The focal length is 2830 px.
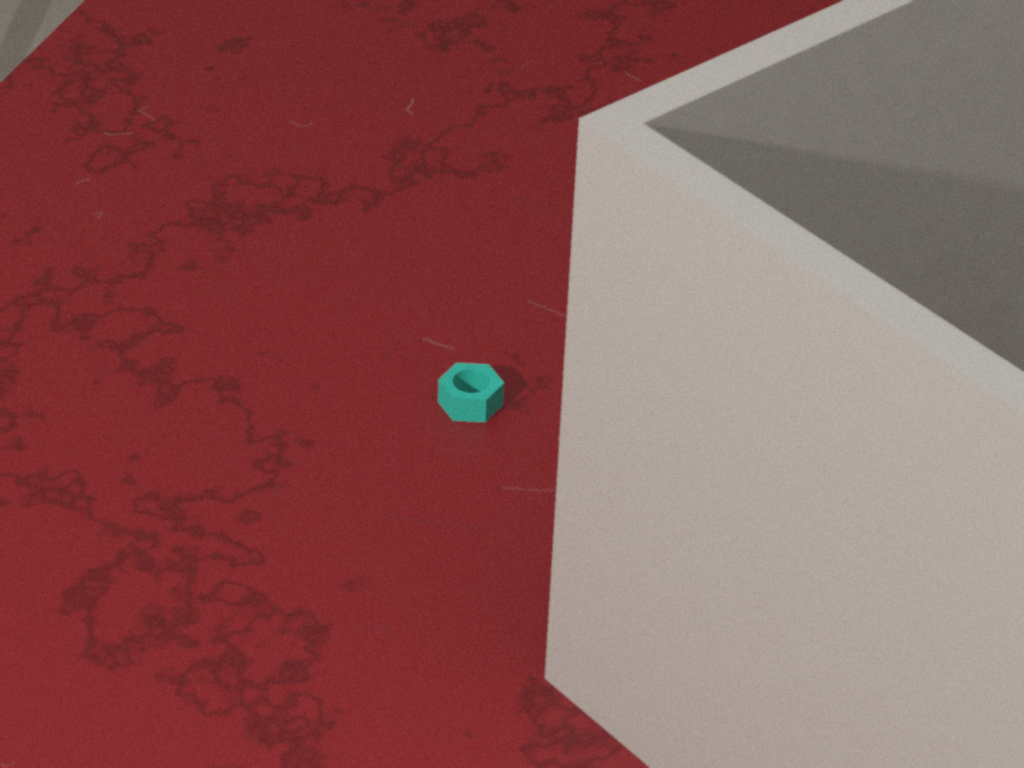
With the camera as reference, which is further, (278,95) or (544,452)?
(278,95)

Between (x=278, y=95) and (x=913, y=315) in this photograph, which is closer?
(x=913, y=315)

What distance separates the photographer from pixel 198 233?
86.5 cm

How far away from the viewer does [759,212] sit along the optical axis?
1.931ft

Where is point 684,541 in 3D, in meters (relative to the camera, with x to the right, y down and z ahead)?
(0.039, 0.036, 0.646)

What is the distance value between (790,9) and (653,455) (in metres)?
0.38

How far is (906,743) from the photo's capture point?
610 millimetres

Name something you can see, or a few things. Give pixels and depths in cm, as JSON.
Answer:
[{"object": "nut", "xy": [470, 392], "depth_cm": 80.9}]

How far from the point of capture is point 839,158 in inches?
26.42

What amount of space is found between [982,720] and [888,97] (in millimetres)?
162

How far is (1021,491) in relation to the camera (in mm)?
549

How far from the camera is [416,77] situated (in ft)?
3.08

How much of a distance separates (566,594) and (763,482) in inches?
3.81

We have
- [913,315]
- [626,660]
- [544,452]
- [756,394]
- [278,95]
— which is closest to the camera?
[913,315]

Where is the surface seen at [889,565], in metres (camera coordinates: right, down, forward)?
(0.079, 0.038, 0.590)

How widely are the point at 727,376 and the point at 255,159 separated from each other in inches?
12.74

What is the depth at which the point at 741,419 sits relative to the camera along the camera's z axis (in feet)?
2.00

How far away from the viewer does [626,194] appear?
0.61 metres
